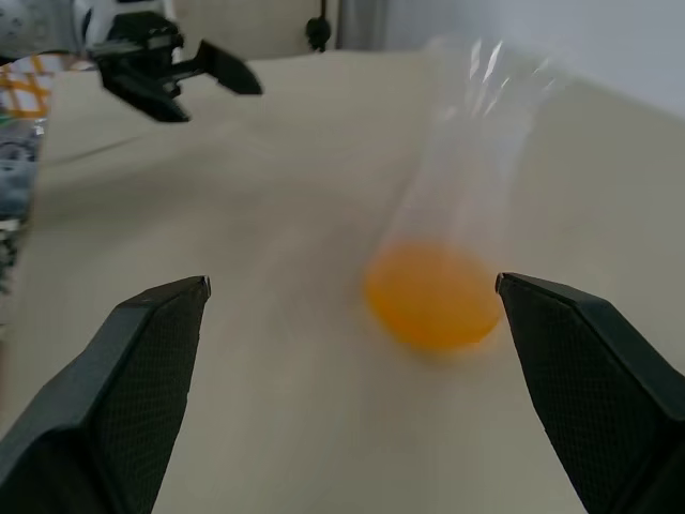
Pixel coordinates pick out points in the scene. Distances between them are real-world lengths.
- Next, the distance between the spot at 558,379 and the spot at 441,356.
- 0.148 metres
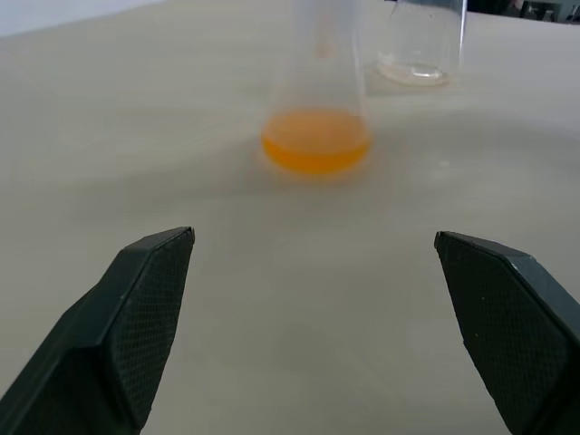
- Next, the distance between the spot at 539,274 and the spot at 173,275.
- 0.078 metres
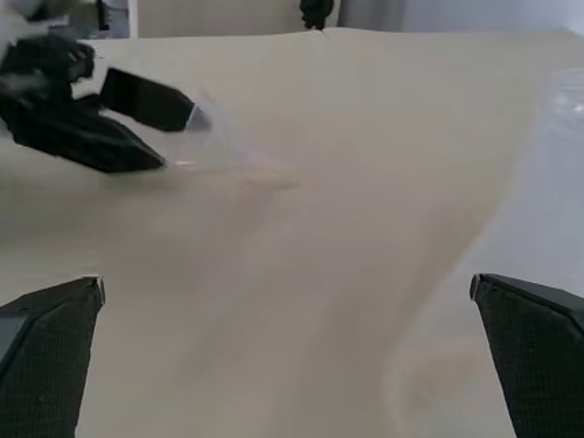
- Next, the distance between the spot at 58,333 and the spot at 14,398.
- 0.016 metres
